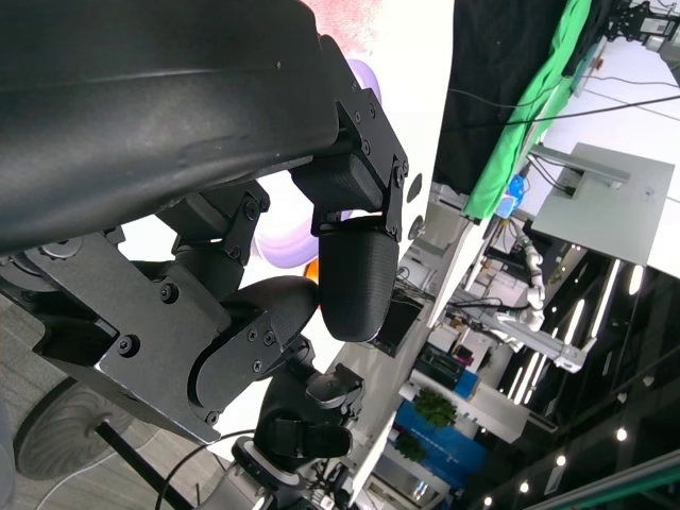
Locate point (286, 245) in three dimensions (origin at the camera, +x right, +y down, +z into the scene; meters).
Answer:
(-0.060, -0.009, 0.425)

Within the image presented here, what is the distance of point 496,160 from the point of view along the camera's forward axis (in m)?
1.02

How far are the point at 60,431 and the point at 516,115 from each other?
1651mm

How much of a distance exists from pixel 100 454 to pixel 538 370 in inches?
201.81

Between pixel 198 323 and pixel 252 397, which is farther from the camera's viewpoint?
pixel 252 397

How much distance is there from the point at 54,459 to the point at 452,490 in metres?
5.11

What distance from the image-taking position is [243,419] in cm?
56.1

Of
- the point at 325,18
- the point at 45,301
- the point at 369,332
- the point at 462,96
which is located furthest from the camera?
the point at 462,96

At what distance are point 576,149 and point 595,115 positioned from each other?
1.682 ft

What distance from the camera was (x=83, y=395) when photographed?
4.547ft

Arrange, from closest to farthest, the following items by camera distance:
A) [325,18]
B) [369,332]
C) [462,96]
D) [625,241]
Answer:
1. [369,332]
2. [325,18]
3. [462,96]
4. [625,241]

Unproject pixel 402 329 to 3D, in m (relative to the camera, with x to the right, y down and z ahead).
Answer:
(0.412, 0.548, 3.090)

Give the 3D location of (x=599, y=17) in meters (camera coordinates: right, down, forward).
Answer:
(0.639, -0.599, 1.049)

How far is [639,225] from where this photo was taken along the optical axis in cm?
139.2

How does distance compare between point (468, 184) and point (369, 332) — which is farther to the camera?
point (468, 184)

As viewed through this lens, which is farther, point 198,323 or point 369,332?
point 369,332

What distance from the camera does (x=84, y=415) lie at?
1.43m

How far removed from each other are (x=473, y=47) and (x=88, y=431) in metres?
1.70

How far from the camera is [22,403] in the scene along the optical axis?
1.23 metres

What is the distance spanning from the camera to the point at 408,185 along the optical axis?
0.72m

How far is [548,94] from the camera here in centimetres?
101.8

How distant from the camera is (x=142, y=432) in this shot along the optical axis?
179.0cm

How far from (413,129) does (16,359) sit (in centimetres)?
123.0
